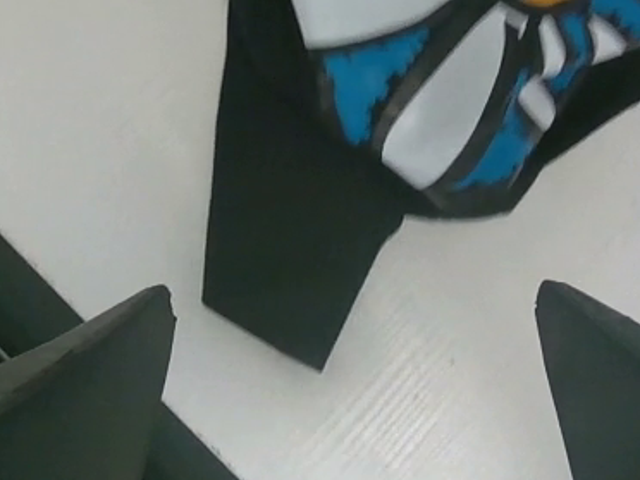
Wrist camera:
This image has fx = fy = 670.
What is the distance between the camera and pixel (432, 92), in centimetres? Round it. Roughly 25 centimetres.
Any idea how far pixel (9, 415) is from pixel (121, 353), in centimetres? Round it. Roughly 4 centimetres.
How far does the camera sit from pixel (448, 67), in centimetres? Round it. Roughly 24 centimetres.
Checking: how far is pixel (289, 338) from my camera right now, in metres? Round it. Roughly 0.30 metres.
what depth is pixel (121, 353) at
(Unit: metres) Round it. Roughly 0.12 metres.
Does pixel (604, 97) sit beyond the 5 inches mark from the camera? Yes.
